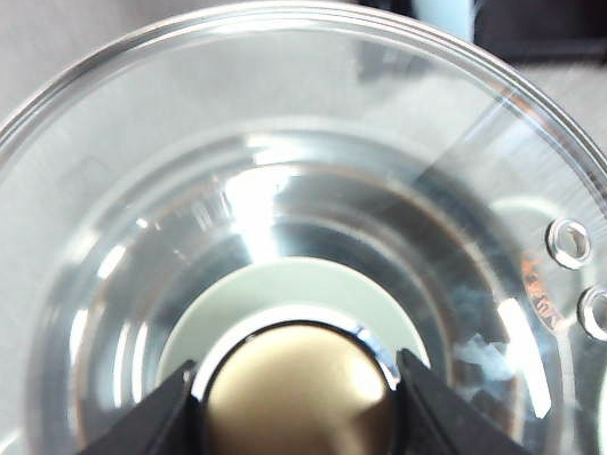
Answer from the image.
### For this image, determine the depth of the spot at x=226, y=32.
169 mm

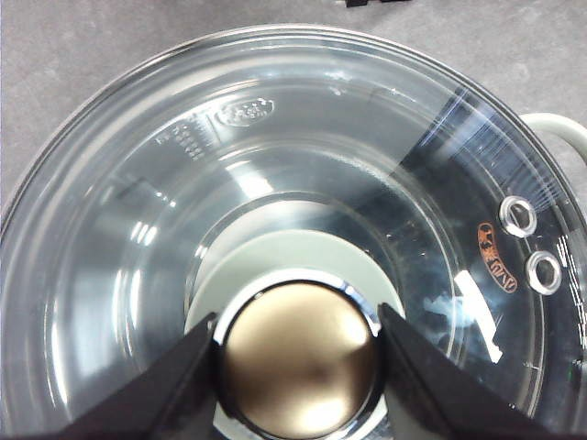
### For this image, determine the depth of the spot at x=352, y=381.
96 mm

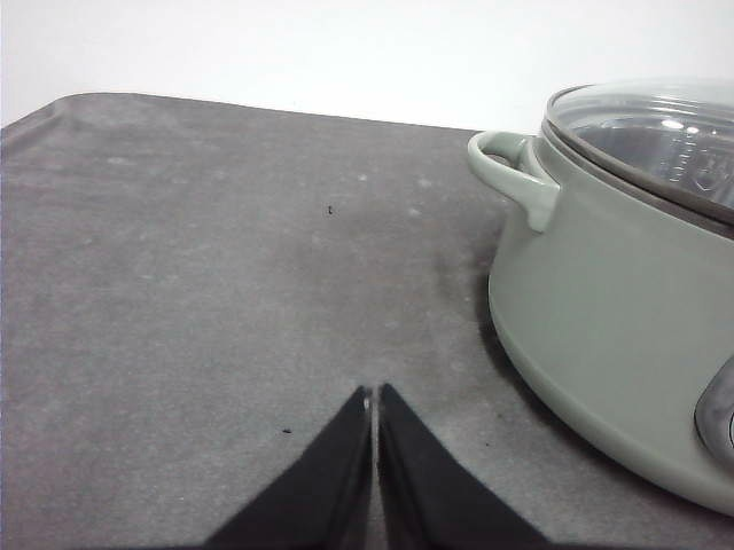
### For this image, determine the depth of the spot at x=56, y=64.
664 mm

